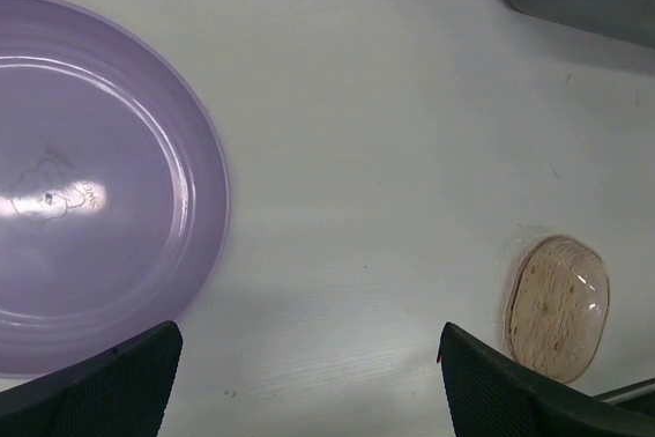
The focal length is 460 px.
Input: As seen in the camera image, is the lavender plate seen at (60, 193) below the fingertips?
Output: No.
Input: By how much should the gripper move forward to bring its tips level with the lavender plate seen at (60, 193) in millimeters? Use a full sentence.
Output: Counting only the direction the gripper points, the lavender plate seen at (60, 193) is ahead of the jaw tips by 119 mm.
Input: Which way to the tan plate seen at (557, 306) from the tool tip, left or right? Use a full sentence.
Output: Relative to the end effector, the tan plate seen at (557, 306) falls on the right.
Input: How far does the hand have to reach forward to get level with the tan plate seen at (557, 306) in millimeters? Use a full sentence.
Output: Along the tool axis, the tan plate seen at (557, 306) sits beyond the tool tip by 193 mm.
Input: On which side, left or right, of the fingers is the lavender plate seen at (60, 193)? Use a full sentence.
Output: In the photo, the lavender plate seen at (60, 193) is found to the left of the gripper.
